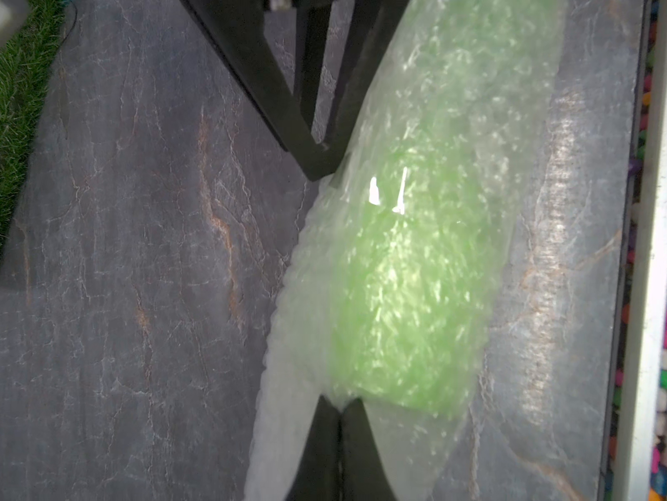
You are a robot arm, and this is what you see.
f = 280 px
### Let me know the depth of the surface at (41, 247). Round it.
0.30 meters

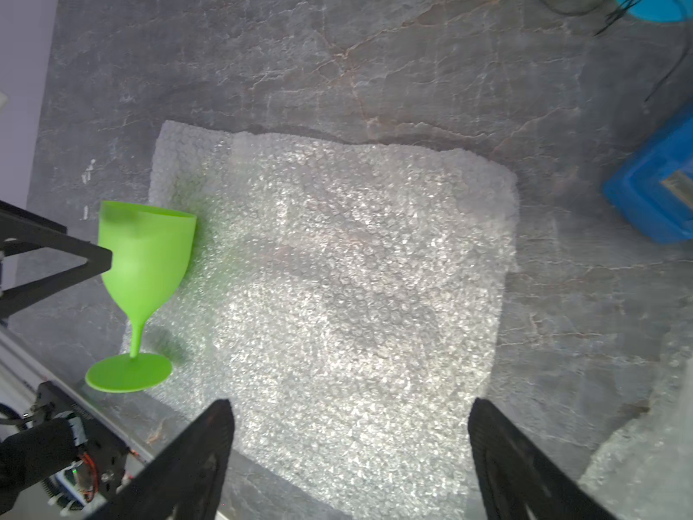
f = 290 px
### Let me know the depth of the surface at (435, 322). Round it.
0.24 meters

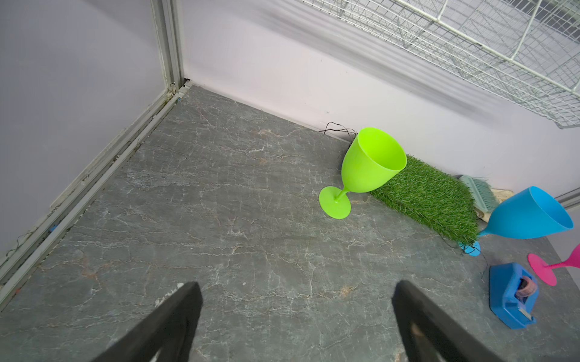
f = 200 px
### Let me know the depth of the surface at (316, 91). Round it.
0.52 meters

